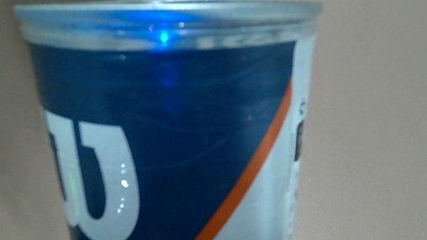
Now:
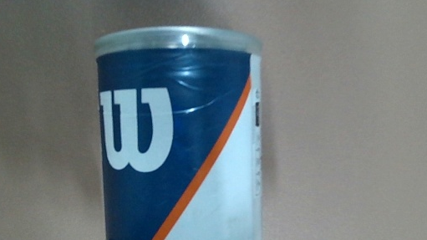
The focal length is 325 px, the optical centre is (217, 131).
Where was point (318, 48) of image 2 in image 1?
[365, 14]
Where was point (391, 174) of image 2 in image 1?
[423, 134]
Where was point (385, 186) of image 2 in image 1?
[416, 144]
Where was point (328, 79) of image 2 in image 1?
[372, 43]
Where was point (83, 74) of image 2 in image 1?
hidden
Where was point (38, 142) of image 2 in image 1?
hidden
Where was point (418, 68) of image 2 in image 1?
out of view
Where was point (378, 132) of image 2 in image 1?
[414, 95]
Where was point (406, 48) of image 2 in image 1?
out of view
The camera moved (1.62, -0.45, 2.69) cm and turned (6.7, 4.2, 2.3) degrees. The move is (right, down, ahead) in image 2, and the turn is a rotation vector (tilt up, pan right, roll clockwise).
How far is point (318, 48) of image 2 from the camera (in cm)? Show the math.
In image 1: (365, 14)
Lens distortion: small
Without the rotation = (365, 14) rotated by (-6.7, -4.2, -2.3) degrees = (329, 53)
Disparity in x = 329 - 318 = 11 px
Pixels from centre = 329 - 217 = 112 px
Depth = (focal length * move right - pixels from centre * move ahead) / disparity = (325 * 1.62 - 112 * 2.69) / 11 = (526.5 - 301.28) / 11 = 225.22 / 11 = 20.5 cm
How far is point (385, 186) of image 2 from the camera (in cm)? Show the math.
In image 1: (416, 144)
Lens distortion: small
Without the rotation = (416, 144) rotated by (-6.7, -4.2, -2.3) degrees = (387, 174)
Disparity in y = 174 - 186 = -12 px
Pixels from centre = 174 - 131 = 43 px
Depth = (focal length * move down - pixels from centre * move ahead) / disparity = (325 * (-0.45) - 43 * 2.69) / (-12) = (-146.25 - 115.67) / (-12) = -261.92 / (-12) = 21.8 cm
